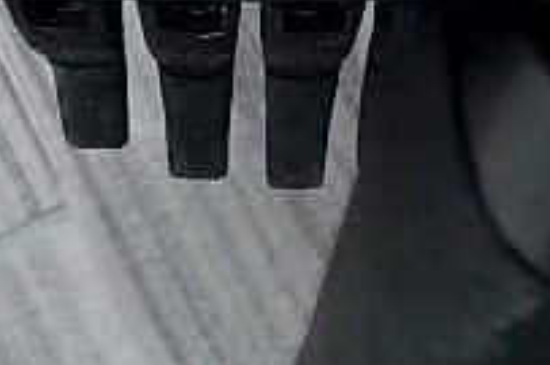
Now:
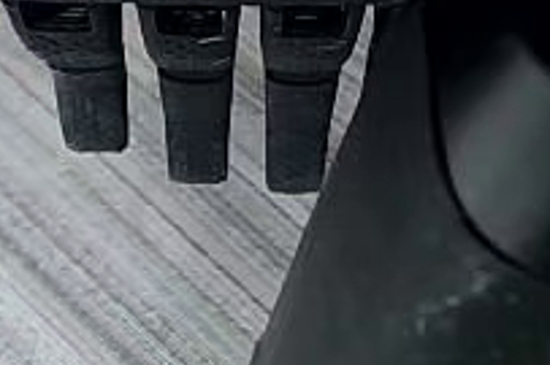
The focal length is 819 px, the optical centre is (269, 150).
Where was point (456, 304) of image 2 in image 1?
on the gripper
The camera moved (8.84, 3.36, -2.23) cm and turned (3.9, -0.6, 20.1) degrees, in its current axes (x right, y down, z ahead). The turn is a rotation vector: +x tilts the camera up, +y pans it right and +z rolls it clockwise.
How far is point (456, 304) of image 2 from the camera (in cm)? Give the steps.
Same point in image 1: it moves with the camera, so can't triangulate
Depth by eye ~ 7.4 cm
